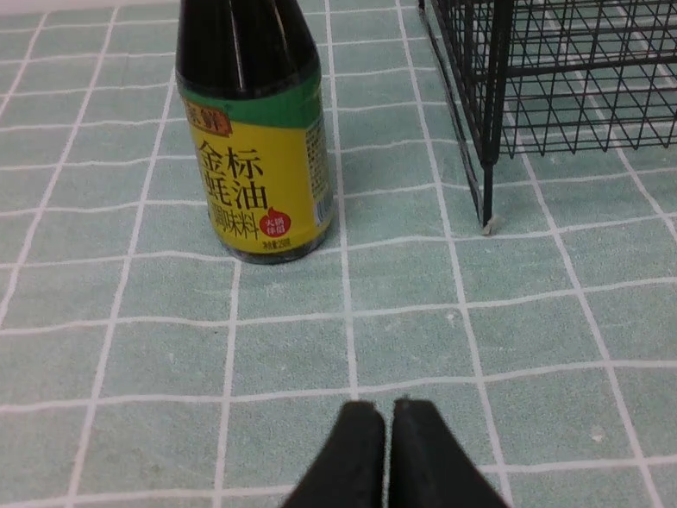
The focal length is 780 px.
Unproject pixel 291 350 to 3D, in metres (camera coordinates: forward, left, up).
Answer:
(0.304, 0.018, -0.038)

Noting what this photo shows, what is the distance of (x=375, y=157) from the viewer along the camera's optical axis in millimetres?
404

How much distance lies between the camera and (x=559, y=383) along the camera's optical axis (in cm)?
28.8

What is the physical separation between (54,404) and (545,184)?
0.243 m

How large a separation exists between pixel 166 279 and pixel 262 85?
0.328 feet

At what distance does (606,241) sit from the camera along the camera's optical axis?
348mm

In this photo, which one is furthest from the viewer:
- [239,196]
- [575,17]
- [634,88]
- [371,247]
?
[575,17]

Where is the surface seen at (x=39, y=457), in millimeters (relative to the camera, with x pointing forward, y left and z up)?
(270, 102, -70)

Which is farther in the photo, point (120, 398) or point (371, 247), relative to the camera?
point (371, 247)

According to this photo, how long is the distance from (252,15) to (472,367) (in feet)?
0.498

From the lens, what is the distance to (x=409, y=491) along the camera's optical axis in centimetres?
9.0

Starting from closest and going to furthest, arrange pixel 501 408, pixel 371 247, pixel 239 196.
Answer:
pixel 501 408, pixel 239 196, pixel 371 247

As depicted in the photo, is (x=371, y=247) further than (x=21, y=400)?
Yes

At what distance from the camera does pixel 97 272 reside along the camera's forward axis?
1.121 ft

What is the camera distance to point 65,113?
1.461 feet

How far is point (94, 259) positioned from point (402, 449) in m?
0.277

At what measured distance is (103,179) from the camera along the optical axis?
1.294ft

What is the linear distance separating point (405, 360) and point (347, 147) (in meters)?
0.149

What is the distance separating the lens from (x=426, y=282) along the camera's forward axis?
1.086 feet

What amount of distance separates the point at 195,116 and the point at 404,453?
22.9 centimetres

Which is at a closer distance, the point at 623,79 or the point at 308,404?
the point at 308,404

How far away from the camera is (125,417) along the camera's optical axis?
282 mm

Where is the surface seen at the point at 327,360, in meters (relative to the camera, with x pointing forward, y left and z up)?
(0.299, 0.004, -0.041)
